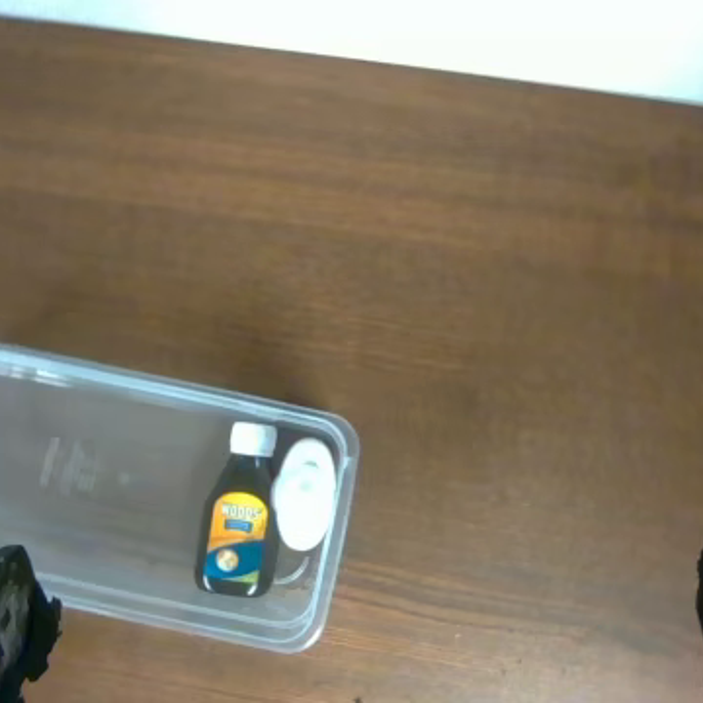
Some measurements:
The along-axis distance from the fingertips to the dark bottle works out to 24.8cm.
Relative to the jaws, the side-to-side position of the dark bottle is 7.0cm left.
